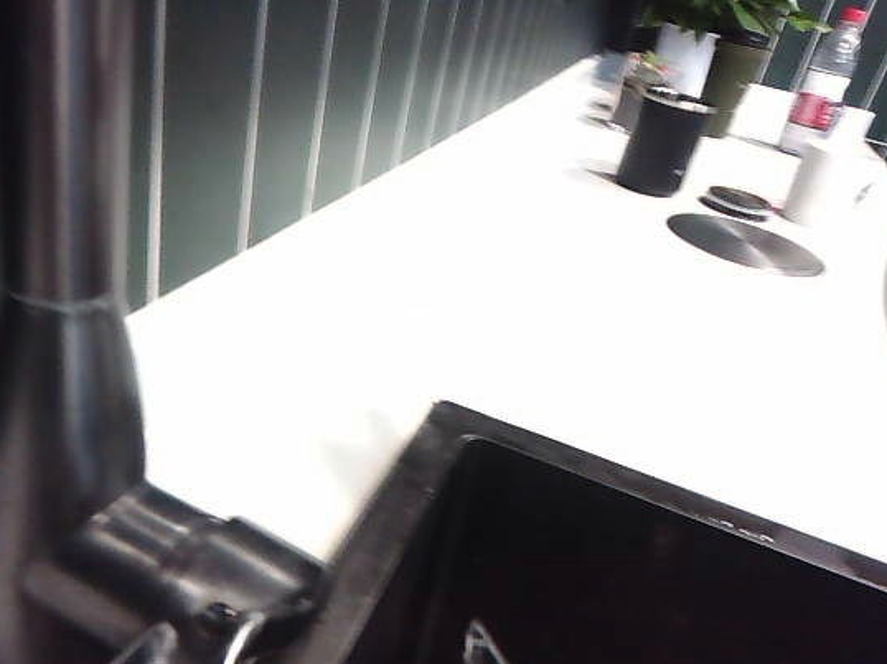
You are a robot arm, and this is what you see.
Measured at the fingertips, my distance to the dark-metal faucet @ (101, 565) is 0.099 m.
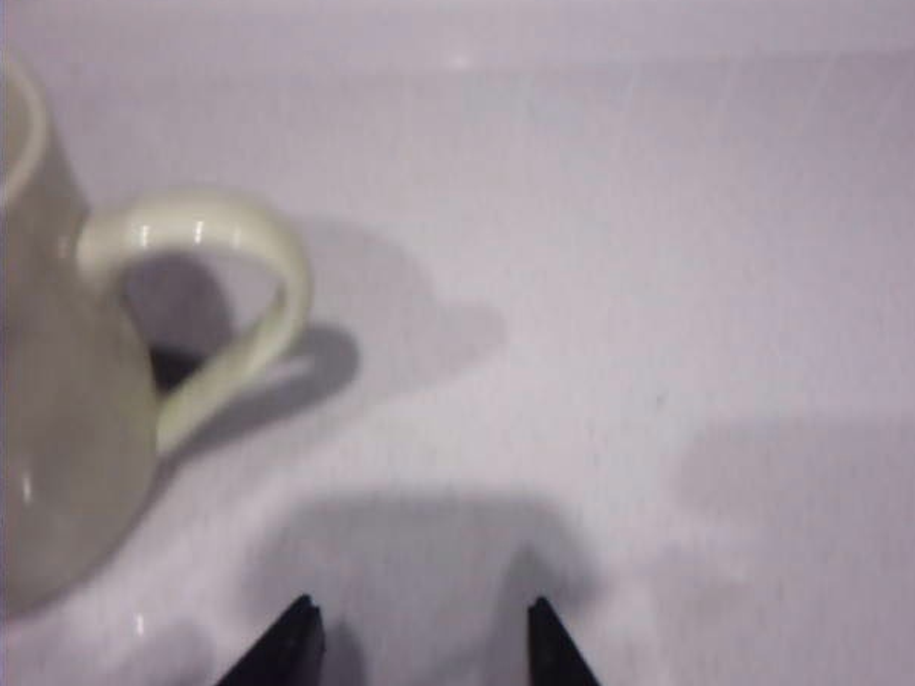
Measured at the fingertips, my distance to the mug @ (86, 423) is 0.083 m.
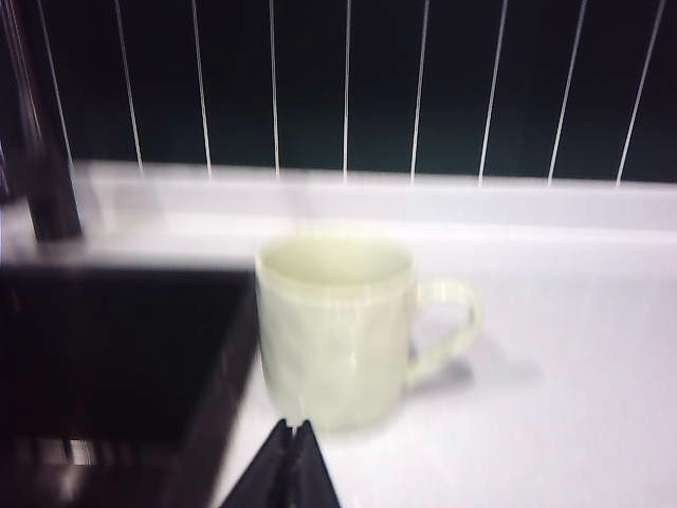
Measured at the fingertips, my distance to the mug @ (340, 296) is 0.142 m.
